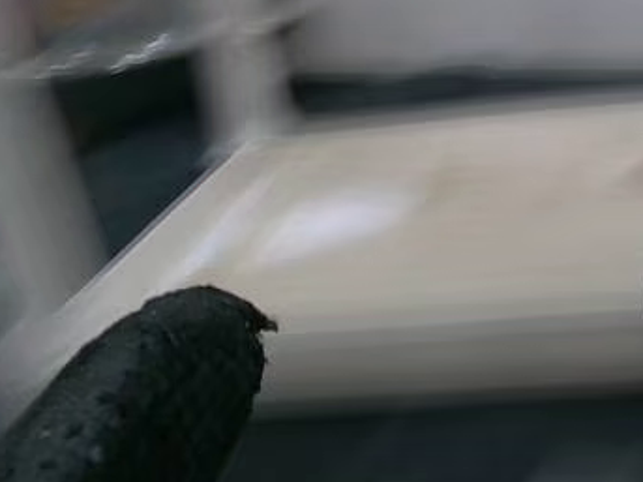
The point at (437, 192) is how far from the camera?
475 millimetres
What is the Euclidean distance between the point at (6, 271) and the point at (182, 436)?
276 millimetres
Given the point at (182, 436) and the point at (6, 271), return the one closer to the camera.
the point at (182, 436)
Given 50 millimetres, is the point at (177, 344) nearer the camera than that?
no
